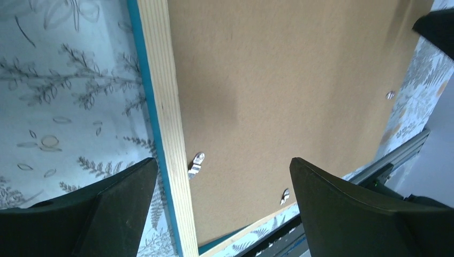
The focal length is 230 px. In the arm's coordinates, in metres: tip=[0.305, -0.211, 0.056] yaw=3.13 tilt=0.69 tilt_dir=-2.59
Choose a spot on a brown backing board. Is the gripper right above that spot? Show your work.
Brown backing board: at (290, 66)
Going straight down, the gripper lands at: (198, 136)
Error right in the picture ~ 0.093 m
Error up in the picture ~ 0.039 m
Picture right, in the arm's axes = (cos(yaw), sin(yaw)) = (cos(3.13), sin(3.13)) = (-1.000, 0.012)
Picture up, in the arm's axes = (-sin(yaw), cos(yaw)) = (-0.012, -1.000)
Move = error right * picture right + error up * picture up = 0.093 * (-1.000, 0.012) + 0.039 * (-0.012, -1.000) = (-0.093, -0.038) m
Goal = tip + move = (0.305, -0.211) + (-0.093, -0.038) = (0.212, -0.249) m
Length of the move = sqrt((-0.093)**2 + (-0.038)**2) = 0.100 m
Lined up (within 0.02 m)? 0.100 >= 0.02, so no
